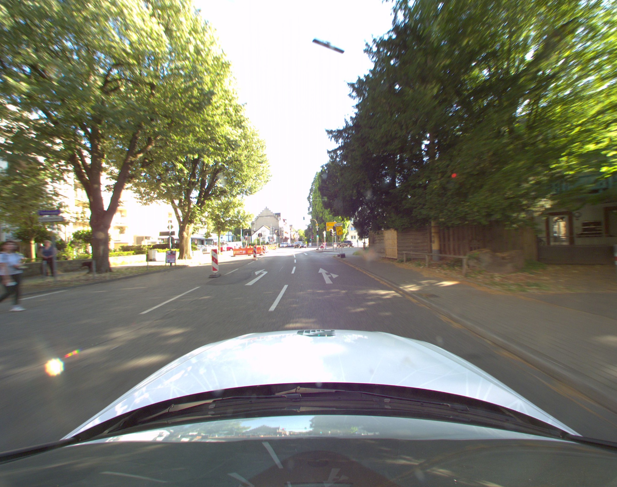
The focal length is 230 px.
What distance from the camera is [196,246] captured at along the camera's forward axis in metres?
33.1

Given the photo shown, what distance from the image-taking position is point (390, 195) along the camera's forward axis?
45.2 feet

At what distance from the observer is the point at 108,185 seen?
1292cm

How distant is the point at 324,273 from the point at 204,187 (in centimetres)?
1626

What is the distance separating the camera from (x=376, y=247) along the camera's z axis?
16.9 m

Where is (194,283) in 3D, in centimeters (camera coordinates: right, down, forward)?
(-438, 151, 853)

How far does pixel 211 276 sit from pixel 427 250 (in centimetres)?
955

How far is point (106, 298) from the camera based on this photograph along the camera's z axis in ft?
21.6

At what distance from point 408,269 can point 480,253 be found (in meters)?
2.54

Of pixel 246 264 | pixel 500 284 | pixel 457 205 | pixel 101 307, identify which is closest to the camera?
pixel 101 307

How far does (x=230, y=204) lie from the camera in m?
31.1

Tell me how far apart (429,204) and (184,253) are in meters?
20.7

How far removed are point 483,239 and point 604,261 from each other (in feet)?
11.4

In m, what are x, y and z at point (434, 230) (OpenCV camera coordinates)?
(5.73, -0.53, 10.86)

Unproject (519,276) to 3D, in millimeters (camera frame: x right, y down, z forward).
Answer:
(6111, 1010, 6839)

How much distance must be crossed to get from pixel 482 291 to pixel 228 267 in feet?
39.9

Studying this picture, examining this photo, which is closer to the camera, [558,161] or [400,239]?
[558,161]

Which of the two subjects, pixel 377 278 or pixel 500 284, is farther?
pixel 377 278

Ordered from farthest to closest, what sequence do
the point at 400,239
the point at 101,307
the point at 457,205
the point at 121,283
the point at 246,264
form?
the point at 246,264 → the point at 400,239 → the point at 121,283 → the point at 457,205 → the point at 101,307

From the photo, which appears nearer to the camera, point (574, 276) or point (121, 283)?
point (574, 276)

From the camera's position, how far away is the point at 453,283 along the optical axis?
21.5ft

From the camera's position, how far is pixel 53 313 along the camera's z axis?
522 cm

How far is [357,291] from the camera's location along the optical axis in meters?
6.60
